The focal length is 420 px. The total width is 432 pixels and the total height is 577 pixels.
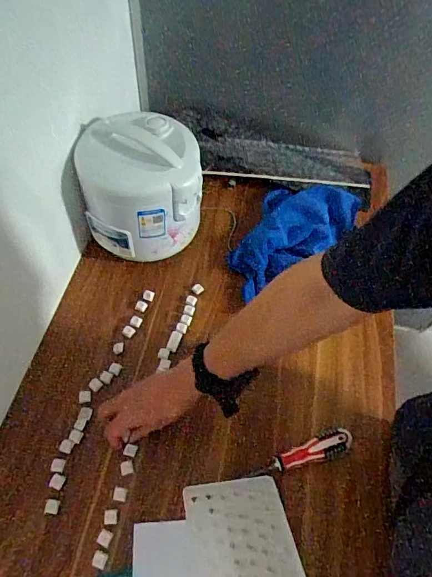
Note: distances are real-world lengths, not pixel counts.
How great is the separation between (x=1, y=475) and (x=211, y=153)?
0.728m

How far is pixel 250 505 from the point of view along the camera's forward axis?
1.855 feet

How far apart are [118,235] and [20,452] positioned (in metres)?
0.373

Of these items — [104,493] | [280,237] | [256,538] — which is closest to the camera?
[256,538]

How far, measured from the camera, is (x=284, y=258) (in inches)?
31.88

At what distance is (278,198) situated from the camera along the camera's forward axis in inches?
36.36

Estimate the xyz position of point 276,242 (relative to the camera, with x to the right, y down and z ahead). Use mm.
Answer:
(117, -90, 818)

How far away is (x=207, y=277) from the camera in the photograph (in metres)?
0.799

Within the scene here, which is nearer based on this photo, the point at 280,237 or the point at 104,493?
the point at 104,493

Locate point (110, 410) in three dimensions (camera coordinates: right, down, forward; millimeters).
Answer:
(-163, 188, 649)

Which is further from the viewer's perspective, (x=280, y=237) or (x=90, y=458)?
(x=280, y=237)

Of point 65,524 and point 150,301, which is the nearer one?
point 65,524

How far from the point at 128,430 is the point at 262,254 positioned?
0.400m

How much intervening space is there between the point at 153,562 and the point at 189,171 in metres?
0.568

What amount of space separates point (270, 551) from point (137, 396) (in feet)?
0.927

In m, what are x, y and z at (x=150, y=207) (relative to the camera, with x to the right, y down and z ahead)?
(-0.107, -0.131, 0.684)

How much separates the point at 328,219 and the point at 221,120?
1.158 feet

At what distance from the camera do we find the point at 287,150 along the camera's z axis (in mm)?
971

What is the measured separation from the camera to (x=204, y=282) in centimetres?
79.4

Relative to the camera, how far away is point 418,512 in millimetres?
434

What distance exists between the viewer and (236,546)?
0.526 m

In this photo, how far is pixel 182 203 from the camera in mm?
704

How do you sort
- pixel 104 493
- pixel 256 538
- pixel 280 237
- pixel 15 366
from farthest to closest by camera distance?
pixel 280 237, pixel 15 366, pixel 104 493, pixel 256 538
